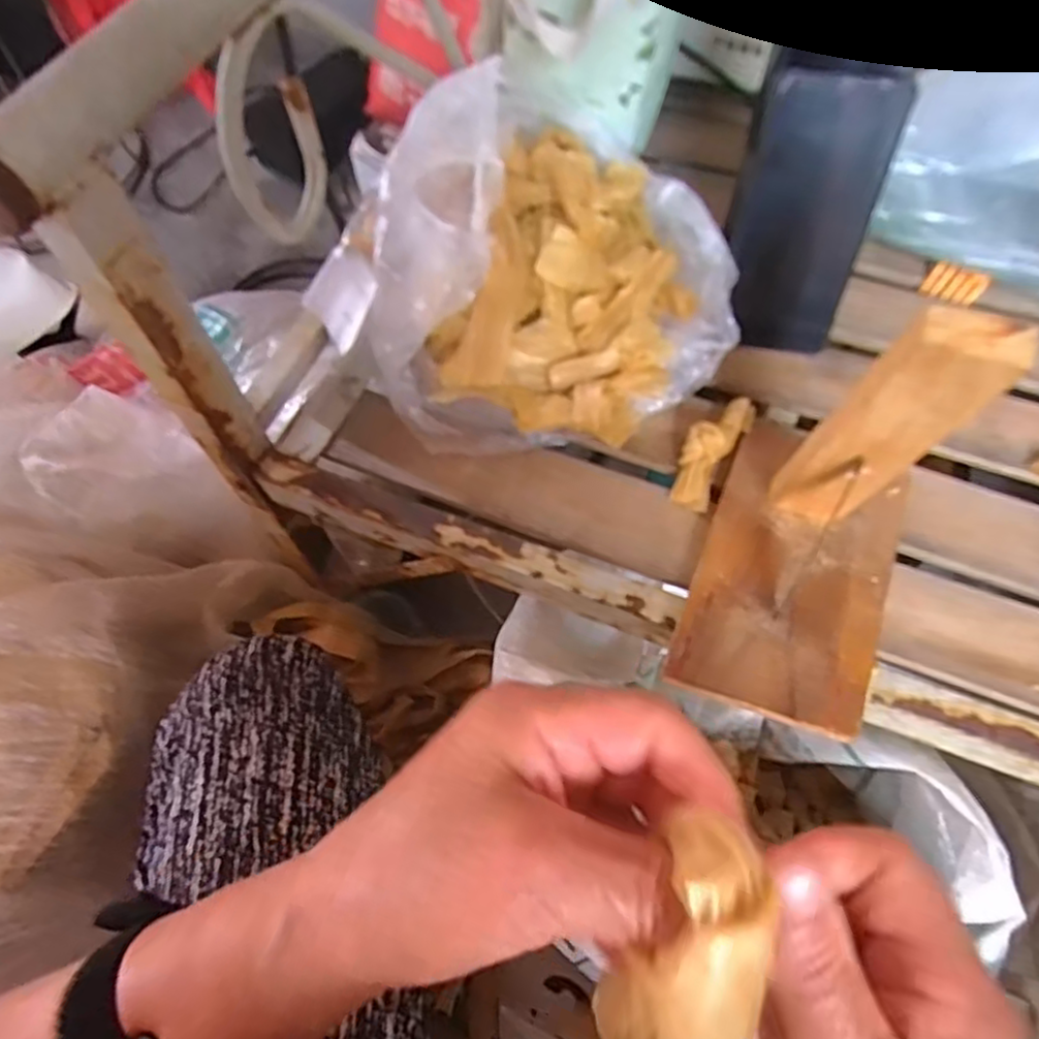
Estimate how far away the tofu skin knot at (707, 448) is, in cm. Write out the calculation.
Edge pixels: (741, 397), (682, 507)
Real size ~ 7.7 cm
Size in the image = sqrt((741 - 682)**2 + (507 - 397)**2) = 125 px
Focal length ~ 700 px
Depth = focal length * real size / size in the image = 700 * 7.7 / 125 = 43.1 cm
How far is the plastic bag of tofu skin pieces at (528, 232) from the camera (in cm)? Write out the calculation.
Edge pixels: (494, 58), (494, 453)
Real size ~ 25.6 cm
Size in the image = 453 - 58 = 395 px
Depth = focal length * real size / size in the image = 700 * 25.6 / 395 = 45.4 cm
